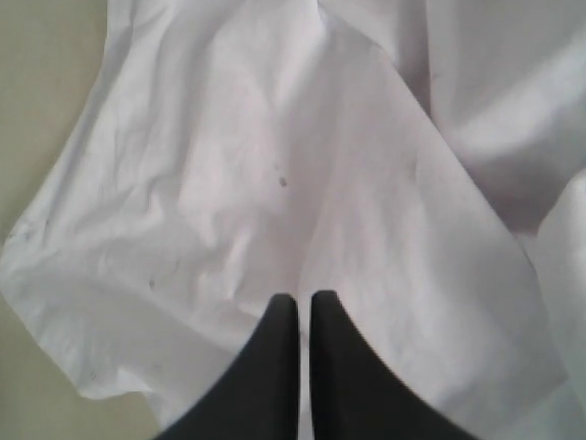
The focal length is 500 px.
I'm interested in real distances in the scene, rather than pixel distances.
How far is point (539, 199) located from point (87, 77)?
32.0 cm

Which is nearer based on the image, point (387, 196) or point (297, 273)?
point (387, 196)

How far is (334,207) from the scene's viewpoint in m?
0.210

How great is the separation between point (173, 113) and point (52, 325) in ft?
0.561

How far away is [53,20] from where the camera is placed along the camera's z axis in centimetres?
40.2

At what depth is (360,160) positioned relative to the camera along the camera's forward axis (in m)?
0.201

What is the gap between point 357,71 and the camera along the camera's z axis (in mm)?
221

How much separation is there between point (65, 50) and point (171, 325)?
0.239 metres

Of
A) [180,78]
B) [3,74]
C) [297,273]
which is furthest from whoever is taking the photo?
[3,74]

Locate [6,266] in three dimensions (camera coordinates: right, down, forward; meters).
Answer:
(-0.215, 0.035, 0.387)

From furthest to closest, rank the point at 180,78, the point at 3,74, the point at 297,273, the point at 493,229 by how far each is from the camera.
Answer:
the point at 3,74 → the point at 180,78 → the point at 297,273 → the point at 493,229

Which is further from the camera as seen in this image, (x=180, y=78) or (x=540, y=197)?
(x=180, y=78)

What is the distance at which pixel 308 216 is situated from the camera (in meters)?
0.246

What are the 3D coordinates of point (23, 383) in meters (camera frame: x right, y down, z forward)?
(-0.213, 0.129, 0.412)

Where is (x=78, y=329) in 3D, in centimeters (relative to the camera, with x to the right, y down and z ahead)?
(-14.0, 7.1, 33.7)

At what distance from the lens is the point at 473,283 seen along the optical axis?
173mm

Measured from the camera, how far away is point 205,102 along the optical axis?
27.0 cm

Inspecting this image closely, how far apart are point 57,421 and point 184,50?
285 millimetres

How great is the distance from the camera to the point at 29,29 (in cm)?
42.3

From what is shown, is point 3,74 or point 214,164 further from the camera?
point 3,74

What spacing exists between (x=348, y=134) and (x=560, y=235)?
3.99 inches

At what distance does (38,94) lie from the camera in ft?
1.342

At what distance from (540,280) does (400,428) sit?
92 millimetres
